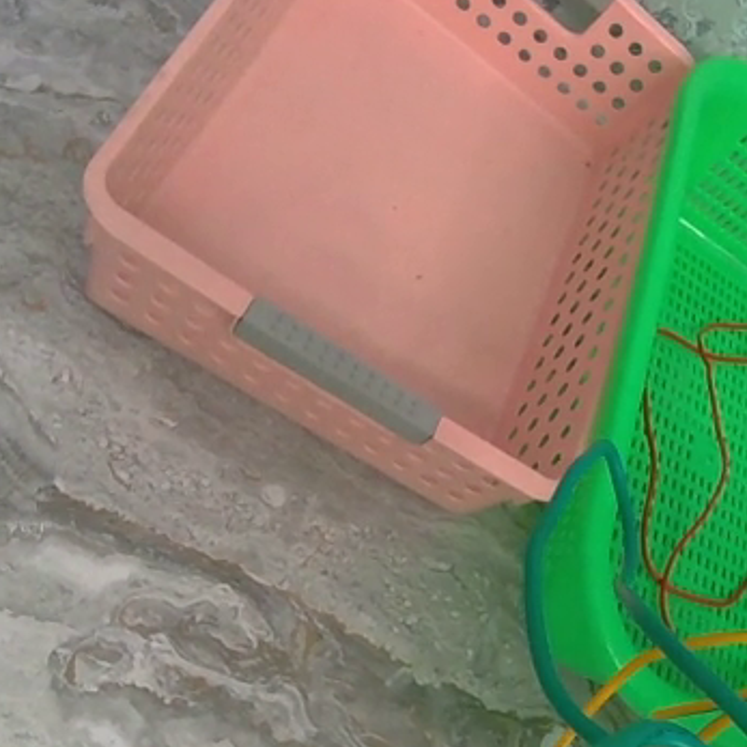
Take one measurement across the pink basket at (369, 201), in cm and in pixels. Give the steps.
Real span ≈ 20.7 cm
Opposite edges: (181, 46), (625, 304)
Span in the image = sqrt((625 - 181)^2 + (304 - 46)^2) = 514 px
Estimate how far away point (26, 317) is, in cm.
33.0
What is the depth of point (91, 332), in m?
0.34
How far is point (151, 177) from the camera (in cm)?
34.7
